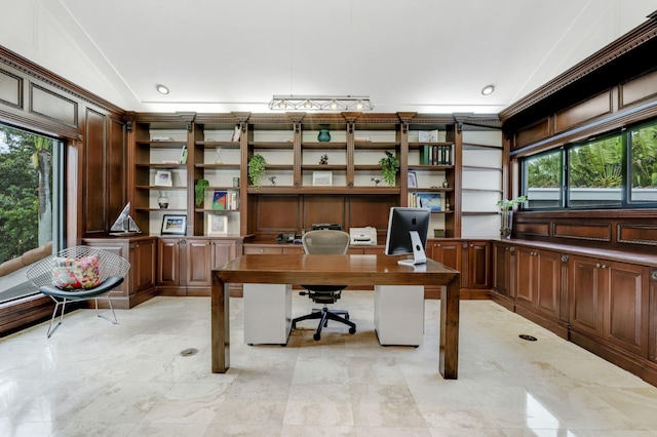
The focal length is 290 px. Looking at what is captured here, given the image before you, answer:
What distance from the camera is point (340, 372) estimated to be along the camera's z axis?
2.17 metres

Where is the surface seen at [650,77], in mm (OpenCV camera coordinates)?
(2756, -1209, 2500)

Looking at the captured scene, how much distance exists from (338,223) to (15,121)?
3.80m

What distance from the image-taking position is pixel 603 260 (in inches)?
96.5

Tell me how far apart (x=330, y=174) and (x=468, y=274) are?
2.46m

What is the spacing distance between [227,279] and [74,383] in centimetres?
123

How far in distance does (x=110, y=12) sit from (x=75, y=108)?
1.17 meters

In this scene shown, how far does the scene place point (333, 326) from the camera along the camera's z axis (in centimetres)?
306

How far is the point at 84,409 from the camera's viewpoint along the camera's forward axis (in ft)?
5.69

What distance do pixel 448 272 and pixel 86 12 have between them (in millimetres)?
4465

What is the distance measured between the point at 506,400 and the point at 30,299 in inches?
175

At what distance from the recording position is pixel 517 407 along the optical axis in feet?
5.87

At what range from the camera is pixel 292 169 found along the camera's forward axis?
4582 millimetres

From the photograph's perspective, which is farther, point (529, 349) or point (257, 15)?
point (257, 15)

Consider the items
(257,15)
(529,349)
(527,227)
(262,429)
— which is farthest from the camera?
(527,227)

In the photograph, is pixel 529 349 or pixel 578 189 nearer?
pixel 529 349

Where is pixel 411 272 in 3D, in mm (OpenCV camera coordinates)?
(589, 384, 2080)

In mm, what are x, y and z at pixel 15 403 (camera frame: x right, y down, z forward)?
(-1912, 1134, 1786)

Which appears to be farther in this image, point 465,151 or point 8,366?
point 465,151

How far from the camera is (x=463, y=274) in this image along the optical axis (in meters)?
4.11

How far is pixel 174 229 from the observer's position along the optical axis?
4523mm

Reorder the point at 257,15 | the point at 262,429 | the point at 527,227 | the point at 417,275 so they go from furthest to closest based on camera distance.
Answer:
the point at 527,227 → the point at 257,15 → the point at 417,275 → the point at 262,429

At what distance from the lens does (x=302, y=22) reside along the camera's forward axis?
3246 millimetres
